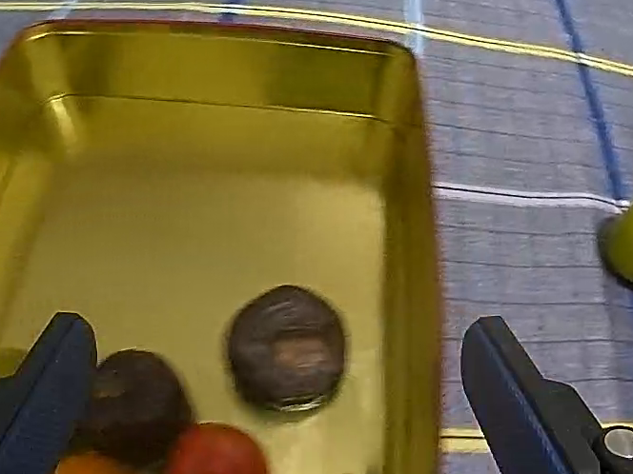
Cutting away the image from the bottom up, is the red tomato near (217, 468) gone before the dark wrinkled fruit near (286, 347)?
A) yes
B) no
A
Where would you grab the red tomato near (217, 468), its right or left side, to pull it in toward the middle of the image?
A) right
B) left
A
